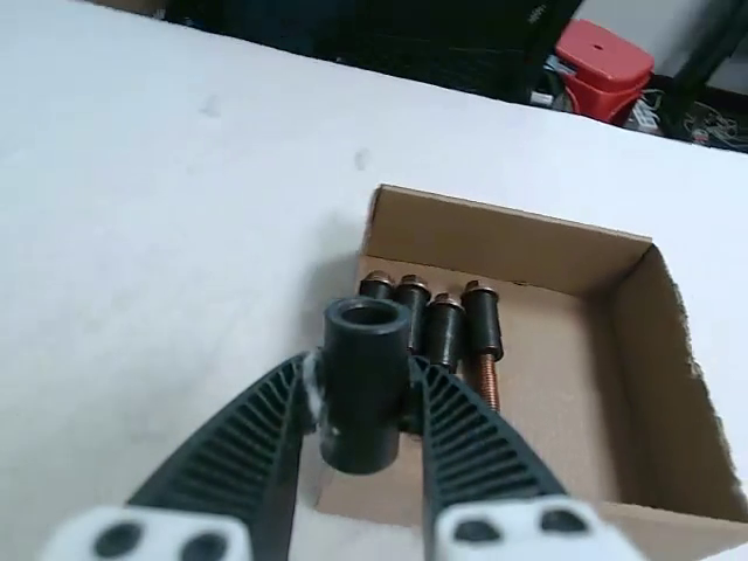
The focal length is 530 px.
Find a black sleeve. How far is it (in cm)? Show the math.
Position in the image: (364, 404)
Opposite edges: (357, 475), (364, 297)
Size in pixels = sqrt((364 - 357)^2 + (475 - 297)^2) = 178 px
Real size ≈ 4.3 cm
Distance from the camera = focal length * real size / size in pixels = 530 * 4.3 / 178 = 12.8 cm
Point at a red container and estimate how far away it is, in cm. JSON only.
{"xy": [603, 66], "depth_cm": 132.0}
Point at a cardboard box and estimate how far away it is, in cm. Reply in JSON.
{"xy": [636, 275], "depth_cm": 29.9}
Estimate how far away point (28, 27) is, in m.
0.414
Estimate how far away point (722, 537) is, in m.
0.202
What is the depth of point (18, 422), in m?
0.218
